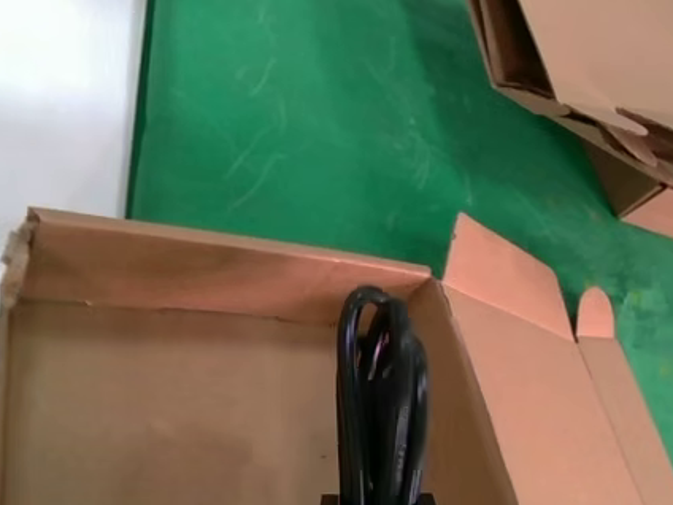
[INFO] the spot at (494, 329) depth value (mm): 319
[INFO] the brown box floor located at (137, 451) distance to camera (mm): 231
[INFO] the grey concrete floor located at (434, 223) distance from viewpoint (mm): Not found
